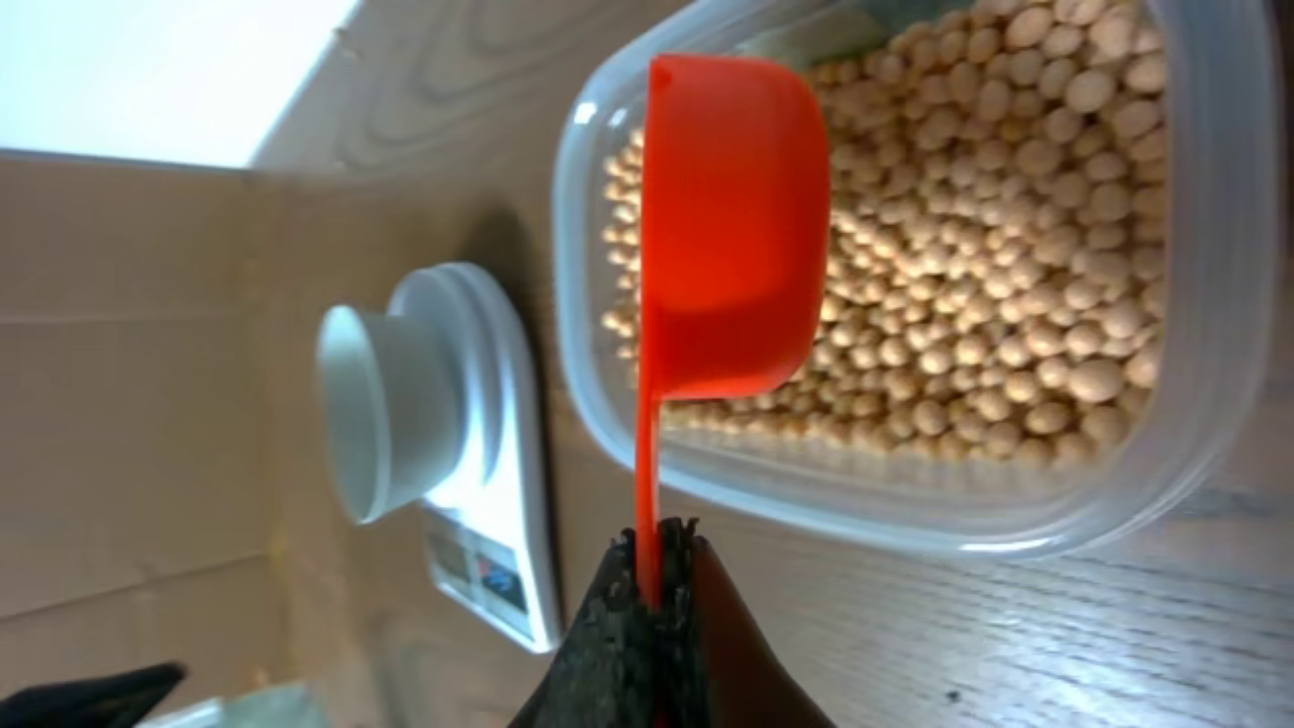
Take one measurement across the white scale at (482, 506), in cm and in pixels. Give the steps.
Physical size ≈ 22.0 cm
Edge pixels: (448, 263), (508, 635)
Size in the image = √((508 − 448)² + (635 − 263)²) = 377 px
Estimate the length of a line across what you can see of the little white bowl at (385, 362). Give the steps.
Physical size ≈ 9.9 cm
Edge pixels: (377, 313), (409, 503)
Size in the image = √((409 − 377)² + (503 − 313)²) = 193 px
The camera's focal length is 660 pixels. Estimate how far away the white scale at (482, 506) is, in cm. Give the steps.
Distance from the camera = focal length × physical size ÷ size in the image = 660 × 22.0 ÷ 377 = 38.5 cm
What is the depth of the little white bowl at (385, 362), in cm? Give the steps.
Distance from the camera = focal length × physical size ÷ size in the image = 660 × 9.9 ÷ 193 = 33.9 cm
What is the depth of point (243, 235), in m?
1.006
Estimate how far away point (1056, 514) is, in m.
0.101
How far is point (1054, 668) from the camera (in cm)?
17.0
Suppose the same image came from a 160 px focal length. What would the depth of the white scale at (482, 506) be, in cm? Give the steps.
Distance from the camera = focal length × physical size ÷ size in the image = 160 × 22.0 ÷ 377 = 9.3 cm
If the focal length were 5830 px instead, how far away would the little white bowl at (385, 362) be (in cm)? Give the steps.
Distance from the camera = focal length × physical size ÷ size in the image = 5830 × 9.9 ÷ 193 = 299.1 cm
